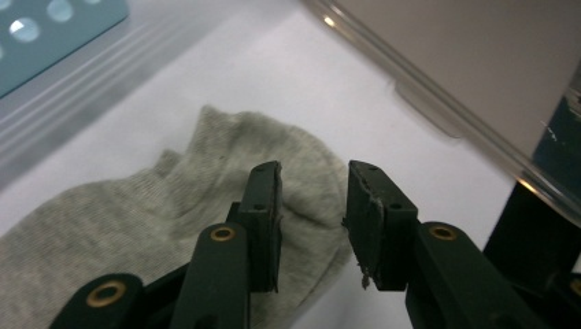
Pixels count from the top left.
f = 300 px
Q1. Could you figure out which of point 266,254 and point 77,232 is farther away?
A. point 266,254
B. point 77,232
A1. B. point 77,232

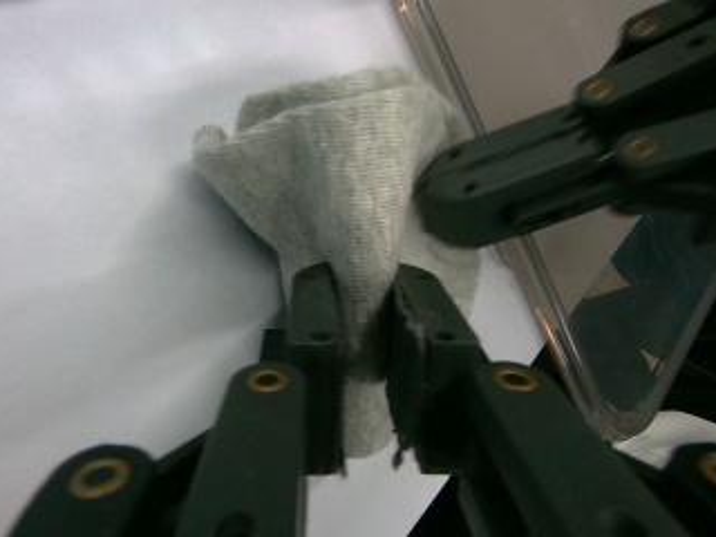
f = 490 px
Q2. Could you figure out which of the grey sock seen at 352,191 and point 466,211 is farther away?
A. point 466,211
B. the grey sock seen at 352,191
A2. A. point 466,211

